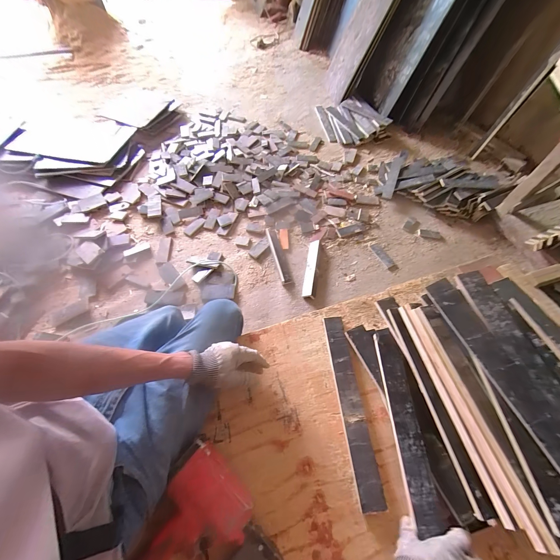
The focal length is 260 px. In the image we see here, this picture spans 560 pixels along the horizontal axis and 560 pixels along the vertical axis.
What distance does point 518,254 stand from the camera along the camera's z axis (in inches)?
64.41

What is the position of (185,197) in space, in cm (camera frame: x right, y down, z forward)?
(-68.3, -60.2, 187.9)

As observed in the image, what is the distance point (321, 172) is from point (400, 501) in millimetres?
1993

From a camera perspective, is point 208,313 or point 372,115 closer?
point 208,313

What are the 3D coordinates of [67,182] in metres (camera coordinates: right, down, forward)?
(-1.672, -0.771, 2.040)

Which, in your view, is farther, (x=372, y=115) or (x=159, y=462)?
(x=372, y=115)

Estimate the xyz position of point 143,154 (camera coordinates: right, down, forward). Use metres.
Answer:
(-1.119, -1.027, 2.121)

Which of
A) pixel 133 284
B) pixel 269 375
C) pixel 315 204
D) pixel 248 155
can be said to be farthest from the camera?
pixel 248 155

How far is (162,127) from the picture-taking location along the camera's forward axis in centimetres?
224.6

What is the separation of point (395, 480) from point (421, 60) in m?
2.775

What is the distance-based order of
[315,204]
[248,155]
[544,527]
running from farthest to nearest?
[248,155], [315,204], [544,527]

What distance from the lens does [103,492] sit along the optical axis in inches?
14.19

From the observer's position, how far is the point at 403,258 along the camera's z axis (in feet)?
5.315

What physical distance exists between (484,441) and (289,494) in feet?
1.170

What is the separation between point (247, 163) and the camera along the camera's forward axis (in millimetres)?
1967

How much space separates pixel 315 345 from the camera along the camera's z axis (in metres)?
0.640

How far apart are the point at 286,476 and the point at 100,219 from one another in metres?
2.046

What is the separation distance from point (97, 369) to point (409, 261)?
1648 millimetres

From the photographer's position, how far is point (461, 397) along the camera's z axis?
1.541 feet

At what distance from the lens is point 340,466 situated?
50.9cm

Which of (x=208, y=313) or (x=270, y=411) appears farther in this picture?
(x=208, y=313)

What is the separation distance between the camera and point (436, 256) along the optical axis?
163.9 centimetres

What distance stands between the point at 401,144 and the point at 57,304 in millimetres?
2769
